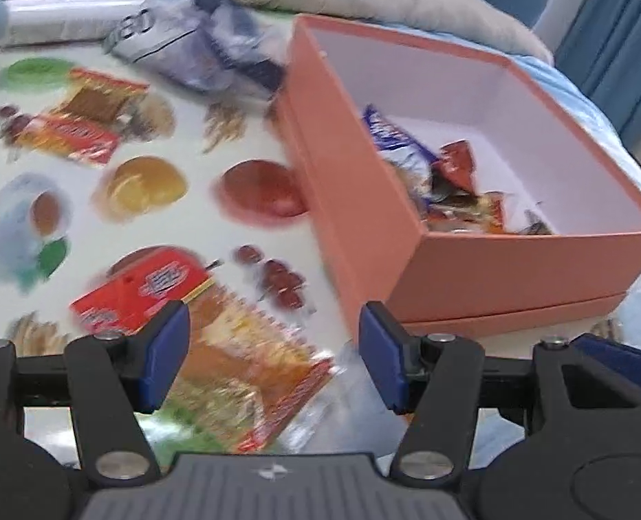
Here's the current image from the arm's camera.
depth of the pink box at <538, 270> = 359 mm
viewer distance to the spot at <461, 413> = 78 mm
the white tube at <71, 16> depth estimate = 511 mm
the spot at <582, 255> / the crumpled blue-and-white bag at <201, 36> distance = 425 mm
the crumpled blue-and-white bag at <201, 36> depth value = 494 mm
